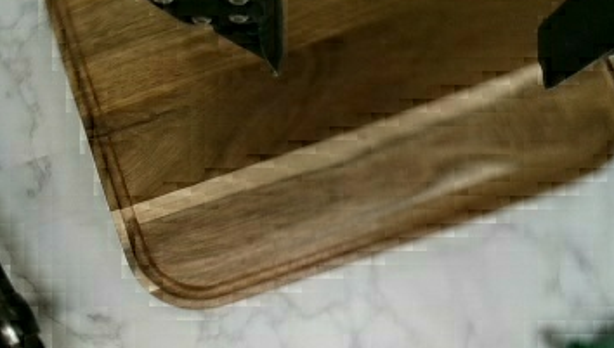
Given 20 cm, is the spot at column 169, row 137 nearer the camera than that? (Y/N) N
Distance, the spot at column 569, row 295 to the spot at column 169, row 137? Roughly is fine. around 32 cm
I want to know how far the spot at column 221, row 290 is from the camera. Roughly is fine. around 38 cm
Q: distance between the spot at column 351, row 300 and the spot at column 122, row 118? Roughly is fine. around 22 cm
How far back from the lens is the spot at column 580, row 232? Roughly is fine. around 40 cm
